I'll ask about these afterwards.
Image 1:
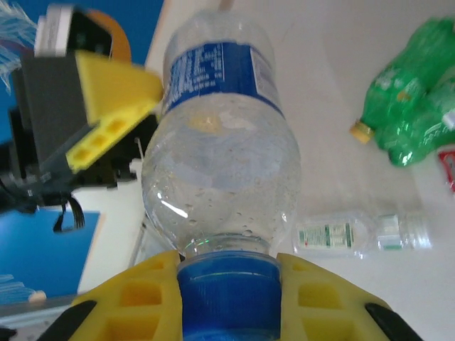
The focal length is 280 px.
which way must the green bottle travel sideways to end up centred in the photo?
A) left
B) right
A) left
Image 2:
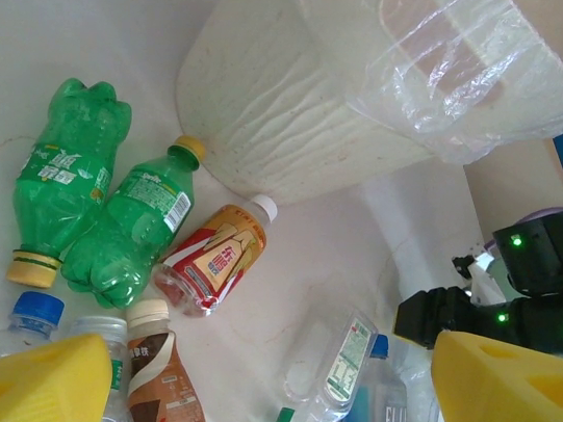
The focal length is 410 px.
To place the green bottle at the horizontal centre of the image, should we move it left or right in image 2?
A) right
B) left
A) right
